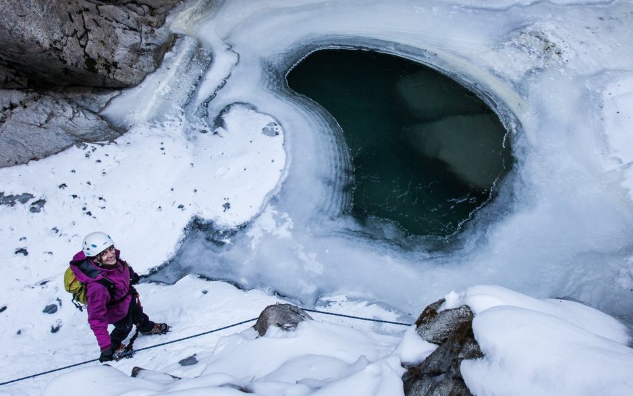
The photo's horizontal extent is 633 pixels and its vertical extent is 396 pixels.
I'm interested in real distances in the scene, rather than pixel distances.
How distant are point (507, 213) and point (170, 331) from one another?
12.4 ft

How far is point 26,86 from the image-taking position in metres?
6.07

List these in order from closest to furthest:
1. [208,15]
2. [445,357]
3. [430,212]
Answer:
[445,357], [430,212], [208,15]

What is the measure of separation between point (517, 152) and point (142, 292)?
4.71m

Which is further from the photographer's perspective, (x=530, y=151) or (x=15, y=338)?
(x=530, y=151)

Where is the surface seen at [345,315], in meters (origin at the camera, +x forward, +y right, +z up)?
(4.58, 0.28, -1.11)

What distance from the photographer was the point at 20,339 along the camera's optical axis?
4637 mm

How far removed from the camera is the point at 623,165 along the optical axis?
5572mm

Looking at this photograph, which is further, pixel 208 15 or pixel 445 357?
pixel 208 15

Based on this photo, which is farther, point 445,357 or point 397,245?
point 397,245

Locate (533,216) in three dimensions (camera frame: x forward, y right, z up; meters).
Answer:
(5.32, 2.46, -0.21)

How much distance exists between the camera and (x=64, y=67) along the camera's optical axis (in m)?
5.98

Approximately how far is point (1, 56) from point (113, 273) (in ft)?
11.4

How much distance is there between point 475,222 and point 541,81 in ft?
9.04

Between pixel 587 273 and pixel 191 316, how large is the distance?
3.96 meters

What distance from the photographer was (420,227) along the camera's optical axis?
215 inches

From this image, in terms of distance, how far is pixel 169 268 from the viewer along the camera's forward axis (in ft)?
17.3

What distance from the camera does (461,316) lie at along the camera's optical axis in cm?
311

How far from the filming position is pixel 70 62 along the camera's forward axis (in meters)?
5.97

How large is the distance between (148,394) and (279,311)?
1.23 m

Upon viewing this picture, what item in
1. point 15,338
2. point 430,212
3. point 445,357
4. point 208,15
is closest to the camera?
point 445,357

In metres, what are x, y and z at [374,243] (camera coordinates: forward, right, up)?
(5.32, 0.65, -0.51)

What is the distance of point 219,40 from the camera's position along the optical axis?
7.48 meters
